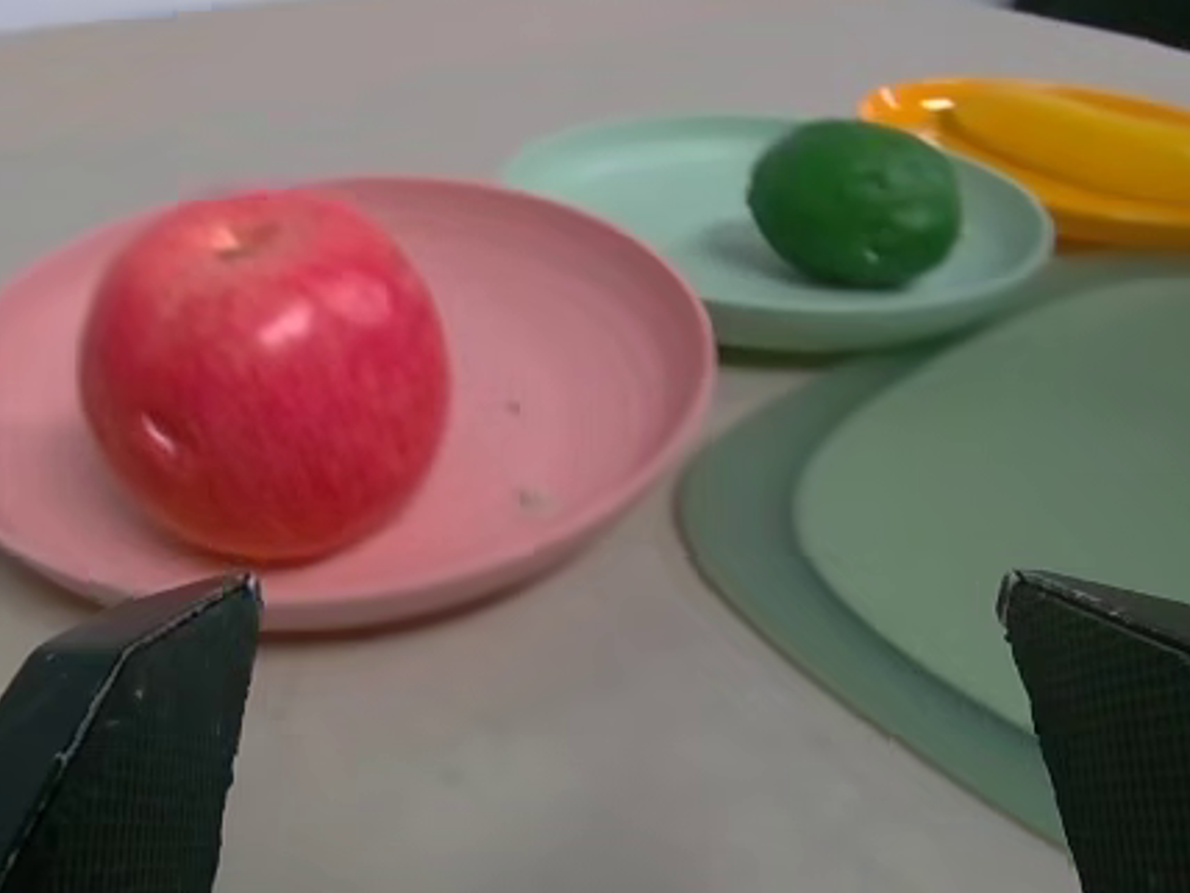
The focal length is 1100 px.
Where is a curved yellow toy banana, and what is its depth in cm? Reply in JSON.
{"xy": [1099, 148], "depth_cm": 47.6}
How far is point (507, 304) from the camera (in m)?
0.34
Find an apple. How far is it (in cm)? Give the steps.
Location: (265, 379)
Endpoints: (239, 195), (288, 559)
Apparent span = √((288 − 239)² + (559 − 195)²) = 367 px
Physical span ≈ 7.6 cm
Depth = focal length × physical span / apparent span = 1100 × 7.6 / 367 = 22.8 cm
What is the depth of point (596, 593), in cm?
24.3
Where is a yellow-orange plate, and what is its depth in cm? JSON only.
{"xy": [1094, 218], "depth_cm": 41.1}
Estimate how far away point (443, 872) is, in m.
0.18
